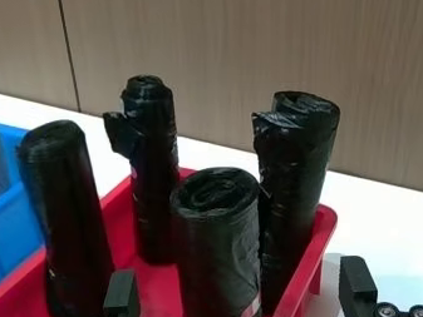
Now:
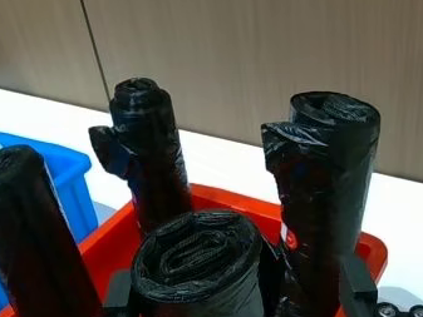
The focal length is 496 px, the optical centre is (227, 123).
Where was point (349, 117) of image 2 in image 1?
[317, 109]
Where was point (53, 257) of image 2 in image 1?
[87, 210]
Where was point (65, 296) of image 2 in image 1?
[92, 243]
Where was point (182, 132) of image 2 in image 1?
hidden
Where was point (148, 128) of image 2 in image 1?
[154, 115]
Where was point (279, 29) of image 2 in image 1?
[244, 44]
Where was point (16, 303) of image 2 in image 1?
[52, 248]
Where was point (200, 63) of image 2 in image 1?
[170, 69]
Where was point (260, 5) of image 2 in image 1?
[229, 23]
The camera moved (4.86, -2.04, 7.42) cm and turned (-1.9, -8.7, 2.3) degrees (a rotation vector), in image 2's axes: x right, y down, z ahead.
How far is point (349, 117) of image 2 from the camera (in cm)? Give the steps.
Match in image 1: (317, 109)
Lens distortion: small
Without the rotation = (317, 109) rotated by (1.9, 8.7, -2.3) degrees = (397, 86)
Parallax in x = 397 - 349 = 48 px
Pixels from centre = 397 - 227 = 170 px
Depth = (focal length · move right - pixels from centre · move ahead) / parallax = (496 · 4.86 - 170 · 7.42) / 48 = (2410.56 - 1261.4) / 48 = 1149.16 / 48 = 23.9 cm
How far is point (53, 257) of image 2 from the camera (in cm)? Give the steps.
Match in image 1: (87, 210)
Lens distortion: small
Without the rotation = (87, 210) rotated by (1.9, 8.7, -2.3) degrees = (169, 195)
Parallax in x = 169 - 53 = 116 px
Pixels from centre = 169 - 227 = -58 px
Depth = (focal length · move right - pixels from centre · move ahead) / parallax = (496 · 4.86 - (-58) · 7.42) / 116 = (2410.56 - (-430.36)) / 116 = 2840.92 / 116 = 24.5 cm
